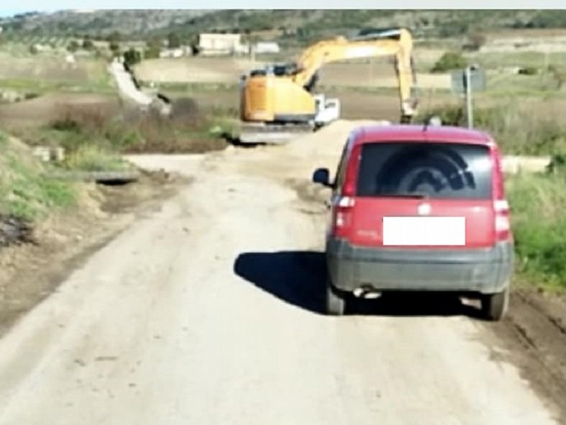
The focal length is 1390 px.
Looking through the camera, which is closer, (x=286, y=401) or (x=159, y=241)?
(x=286, y=401)

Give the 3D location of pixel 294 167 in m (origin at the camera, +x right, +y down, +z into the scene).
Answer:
(0.28, -1.10, 33.69)

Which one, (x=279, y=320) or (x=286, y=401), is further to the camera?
(x=279, y=320)

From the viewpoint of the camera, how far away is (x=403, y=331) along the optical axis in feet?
38.2

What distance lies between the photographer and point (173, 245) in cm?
1779

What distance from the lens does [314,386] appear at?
9413mm

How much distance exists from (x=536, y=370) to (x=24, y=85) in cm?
6622

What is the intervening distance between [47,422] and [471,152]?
4985 millimetres

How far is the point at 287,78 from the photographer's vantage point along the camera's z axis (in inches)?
1569

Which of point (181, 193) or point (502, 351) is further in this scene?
point (181, 193)

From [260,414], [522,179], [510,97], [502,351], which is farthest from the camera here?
[510,97]

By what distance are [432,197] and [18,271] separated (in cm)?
529

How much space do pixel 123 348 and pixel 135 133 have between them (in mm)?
32171

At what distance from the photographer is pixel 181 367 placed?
10.0 meters

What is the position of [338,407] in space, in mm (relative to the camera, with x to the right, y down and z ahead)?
(351, 1235, 8787)

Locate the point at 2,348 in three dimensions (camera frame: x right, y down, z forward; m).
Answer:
(-2.16, 1.04, 10.71)

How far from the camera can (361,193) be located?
469 inches

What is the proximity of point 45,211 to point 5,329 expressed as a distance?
8440mm

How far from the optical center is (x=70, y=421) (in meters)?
8.42

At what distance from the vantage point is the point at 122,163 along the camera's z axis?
1150 inches

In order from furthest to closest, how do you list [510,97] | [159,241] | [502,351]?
[510,97]
[159,241]
[502,351]

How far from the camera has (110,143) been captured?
134 ft

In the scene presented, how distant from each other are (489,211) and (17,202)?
30.9ft
